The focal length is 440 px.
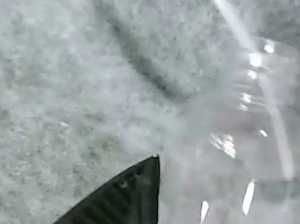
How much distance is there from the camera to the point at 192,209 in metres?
0.143

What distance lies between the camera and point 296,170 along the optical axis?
143 millimetres

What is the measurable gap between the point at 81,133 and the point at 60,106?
0.011 m

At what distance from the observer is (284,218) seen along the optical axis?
0.150 meters

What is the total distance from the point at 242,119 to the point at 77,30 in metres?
0.057

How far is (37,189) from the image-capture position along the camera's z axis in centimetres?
15.5

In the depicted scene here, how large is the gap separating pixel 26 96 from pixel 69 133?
0.056 feet

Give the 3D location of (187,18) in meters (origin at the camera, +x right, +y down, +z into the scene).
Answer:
(0.011, -0.027, 0.127)

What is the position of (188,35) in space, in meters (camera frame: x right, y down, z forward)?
(0.011, -0.023, 0.129)

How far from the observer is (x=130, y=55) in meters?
0.133

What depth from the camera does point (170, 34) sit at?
0.426 feet

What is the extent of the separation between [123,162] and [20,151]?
0.108 ft

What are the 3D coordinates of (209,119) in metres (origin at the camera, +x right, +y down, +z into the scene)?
(0.019, 0.003, 0.138)

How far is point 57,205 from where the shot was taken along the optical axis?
0.157m

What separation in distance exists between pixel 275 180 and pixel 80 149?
0.212 ft

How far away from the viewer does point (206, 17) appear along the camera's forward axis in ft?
0.416

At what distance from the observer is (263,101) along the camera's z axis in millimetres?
135

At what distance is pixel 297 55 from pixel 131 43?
50mm
